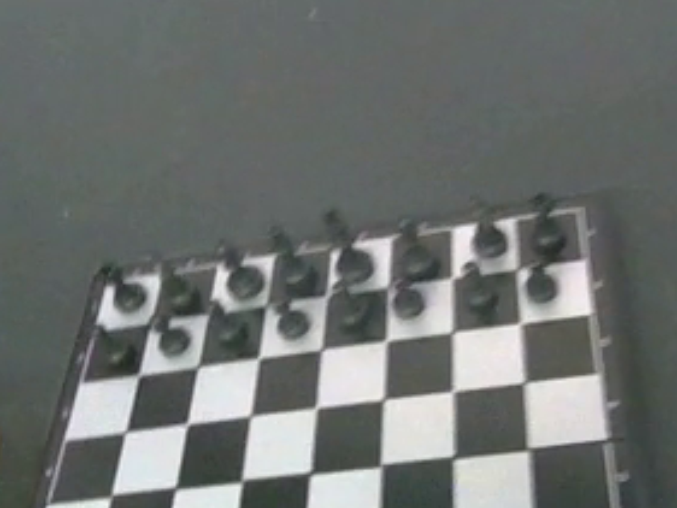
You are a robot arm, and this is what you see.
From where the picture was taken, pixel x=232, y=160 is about 0.582 meters away.
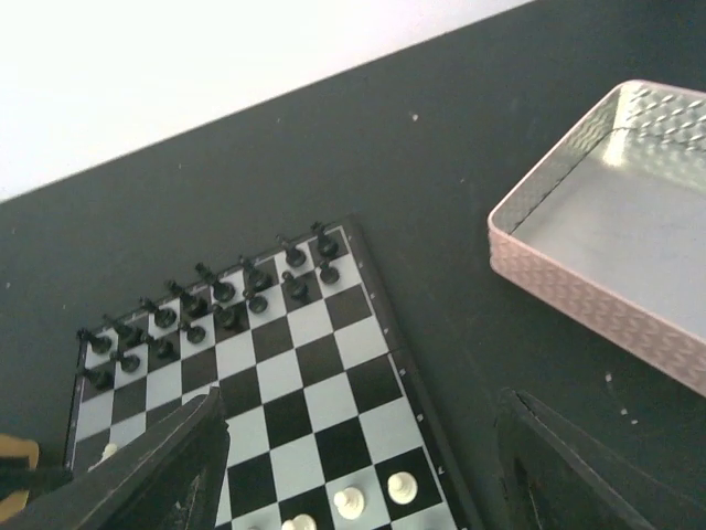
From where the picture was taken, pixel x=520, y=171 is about 0.369 meters away.
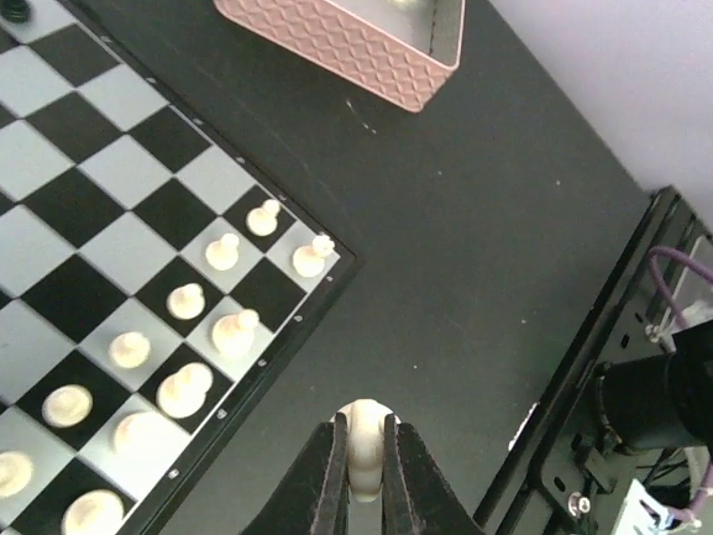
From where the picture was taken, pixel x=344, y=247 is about 0.290 meters away.
